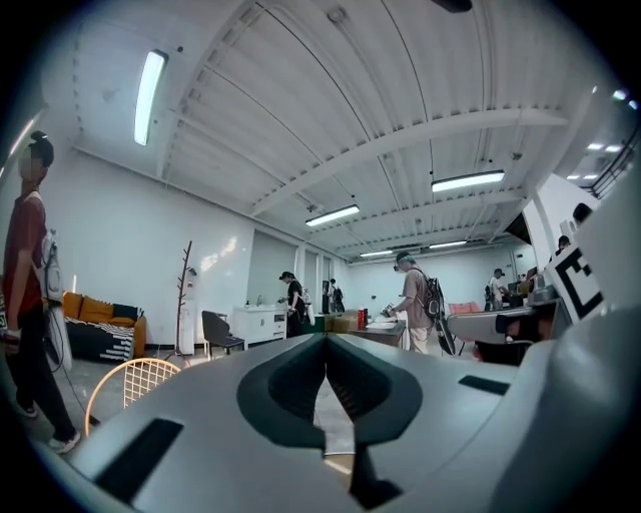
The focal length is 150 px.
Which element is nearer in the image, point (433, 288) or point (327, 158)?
point (433, 288)

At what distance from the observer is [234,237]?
302.2cm

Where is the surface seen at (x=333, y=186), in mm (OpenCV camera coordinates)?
(186, -1298, 2542)

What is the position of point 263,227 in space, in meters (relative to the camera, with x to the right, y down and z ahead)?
(-1.489, -0.814, 3.684)

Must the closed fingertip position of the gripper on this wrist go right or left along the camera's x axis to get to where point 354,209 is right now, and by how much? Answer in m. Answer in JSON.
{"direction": "right", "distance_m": 0.557}

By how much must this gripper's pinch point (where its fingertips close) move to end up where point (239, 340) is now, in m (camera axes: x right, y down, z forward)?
(-1.166, 1.074, 1.728)

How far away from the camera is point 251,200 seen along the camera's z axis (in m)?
2.932

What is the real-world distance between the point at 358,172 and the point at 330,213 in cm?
95.0

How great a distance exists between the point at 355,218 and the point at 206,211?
3306 mm

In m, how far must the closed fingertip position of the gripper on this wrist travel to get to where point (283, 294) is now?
4.074

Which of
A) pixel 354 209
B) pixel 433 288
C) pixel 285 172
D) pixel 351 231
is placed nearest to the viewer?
pixel 433 288

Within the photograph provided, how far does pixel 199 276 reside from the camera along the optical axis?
2.327m

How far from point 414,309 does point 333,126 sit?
7.559 ft

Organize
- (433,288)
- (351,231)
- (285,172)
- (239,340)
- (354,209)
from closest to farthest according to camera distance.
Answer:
(433,288) → (239,340) → (285,172) → (354,209) → (351,231)

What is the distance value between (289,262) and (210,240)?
221.0 cm

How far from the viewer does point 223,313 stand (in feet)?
8.397

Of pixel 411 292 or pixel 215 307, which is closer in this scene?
pixel 411 292

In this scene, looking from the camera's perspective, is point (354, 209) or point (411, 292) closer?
point (411, 292)

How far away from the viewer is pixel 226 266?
2.790 m

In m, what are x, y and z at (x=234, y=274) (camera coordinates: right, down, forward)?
(-1.824, 0.295, 2.909)

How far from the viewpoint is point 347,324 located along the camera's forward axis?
3931mm

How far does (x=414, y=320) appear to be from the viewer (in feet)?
4.924

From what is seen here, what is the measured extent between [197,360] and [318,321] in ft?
9.632

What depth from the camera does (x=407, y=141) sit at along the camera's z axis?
1360 millimetres

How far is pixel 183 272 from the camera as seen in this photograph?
1742 mm

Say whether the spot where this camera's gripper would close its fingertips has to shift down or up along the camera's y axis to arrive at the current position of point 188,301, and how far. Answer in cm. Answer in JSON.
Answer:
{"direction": "down", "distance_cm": 61.5}

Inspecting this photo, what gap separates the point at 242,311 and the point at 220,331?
3.573 ft
